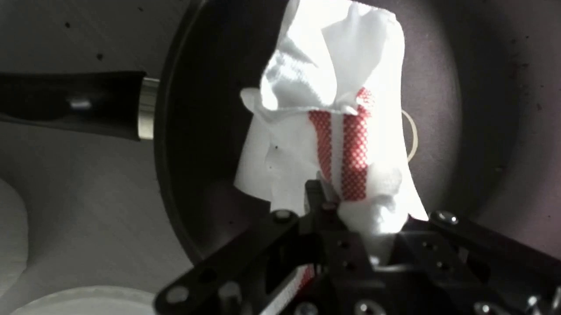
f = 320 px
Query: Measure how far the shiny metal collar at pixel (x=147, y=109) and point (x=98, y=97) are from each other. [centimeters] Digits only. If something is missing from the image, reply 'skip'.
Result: 2.6
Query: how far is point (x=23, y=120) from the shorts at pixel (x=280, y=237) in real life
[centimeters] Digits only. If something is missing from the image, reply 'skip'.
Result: skip
